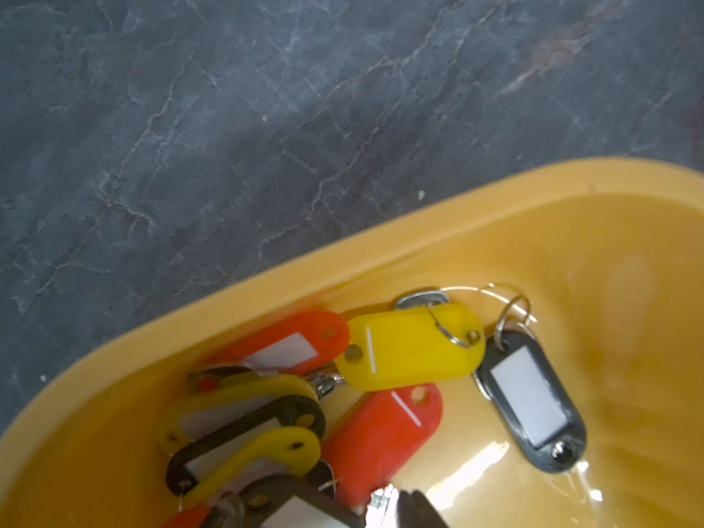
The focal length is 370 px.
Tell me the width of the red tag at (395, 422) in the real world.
22 millimeters

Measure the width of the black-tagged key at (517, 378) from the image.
21 millimeters

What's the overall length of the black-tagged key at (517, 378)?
47 millimeters

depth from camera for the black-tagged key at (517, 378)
120 millimeters

